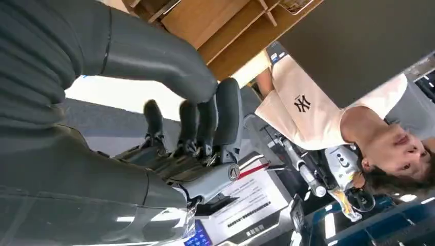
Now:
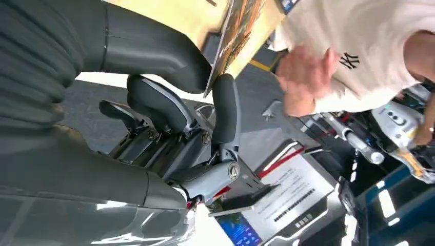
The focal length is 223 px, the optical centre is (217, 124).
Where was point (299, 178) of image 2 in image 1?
[259, 189]
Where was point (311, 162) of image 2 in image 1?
[272, 177]
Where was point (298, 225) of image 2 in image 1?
[249, 233]
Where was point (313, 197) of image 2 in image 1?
[268, 209]
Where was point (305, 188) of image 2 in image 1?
[262, 200]
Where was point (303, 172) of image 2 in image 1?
[263, 185]
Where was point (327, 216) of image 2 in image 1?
[277, 228]
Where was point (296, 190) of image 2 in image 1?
[253, 200]
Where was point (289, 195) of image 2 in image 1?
[246, 203]
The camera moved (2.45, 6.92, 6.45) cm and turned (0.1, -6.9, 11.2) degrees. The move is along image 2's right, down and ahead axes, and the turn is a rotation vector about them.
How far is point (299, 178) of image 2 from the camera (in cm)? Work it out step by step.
Match in image 1: (259, 189)
Lens distortion: small
With the camera's turn undone = (259, 189) rotated by (-0.1, 6.9, -11.2) degrees = (300, 179)
Parallax in x = 300 - 299 = 1 px, too small to triangulate
Estimated depth ≈ 719.5 cm
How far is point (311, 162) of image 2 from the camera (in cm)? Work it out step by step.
Match in image 1: (272, 177)
Lens distortion: small
With the camera's turn undone = (272, 177) rotated by (-0.1, 6.9, -11.2) degrees = (311, 165)
Parallax in y = 165 - 162 = 3 px, too small to triangulate
Estimated depth ≈ 724.9 cm
